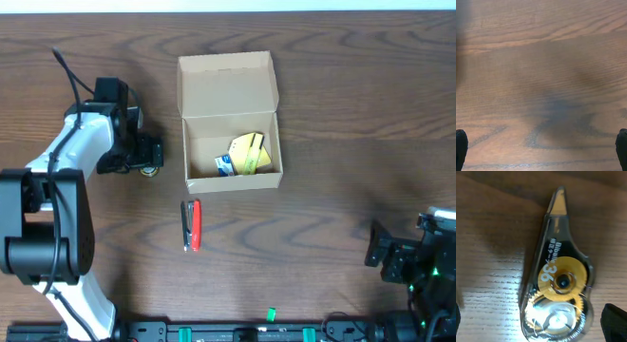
Q: How should the TCP move, along its own three axes, to reach the correction tape seen at x=559, y=275?
A: right by 1.7 cm, up by 2.6 cm, forward by 0.0 cm
